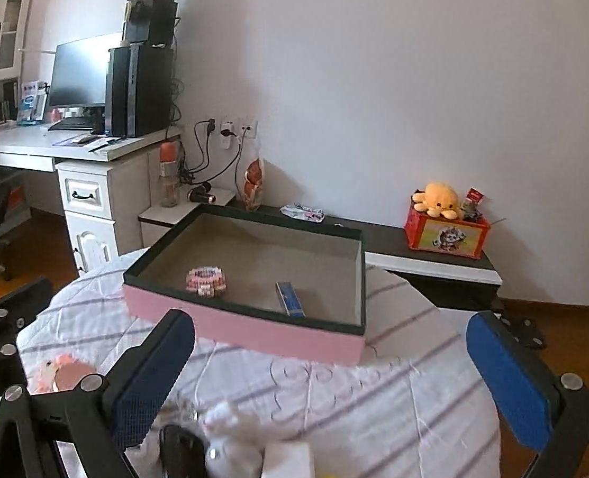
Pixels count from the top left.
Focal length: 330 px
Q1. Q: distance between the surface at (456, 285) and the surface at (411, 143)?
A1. About 61.6 centimeters apart.

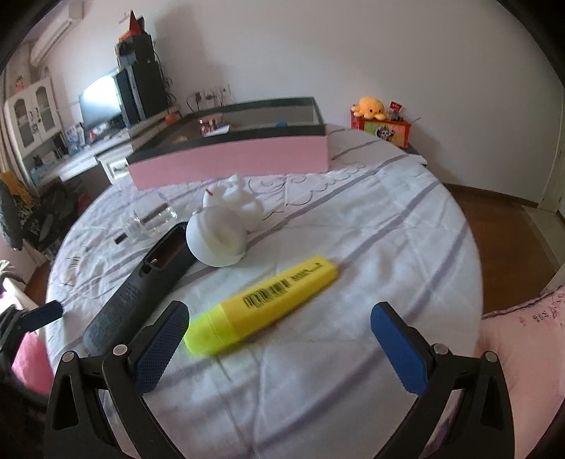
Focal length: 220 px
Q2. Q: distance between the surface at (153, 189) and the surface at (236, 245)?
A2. About 21.0 centimeters apart.

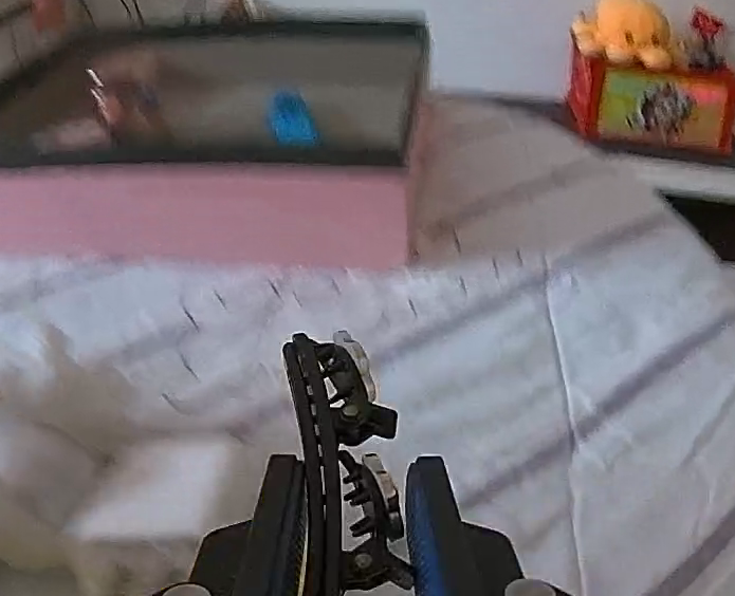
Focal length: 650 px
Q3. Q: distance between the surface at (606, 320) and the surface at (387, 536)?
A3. About 16.8 centimeters apart.

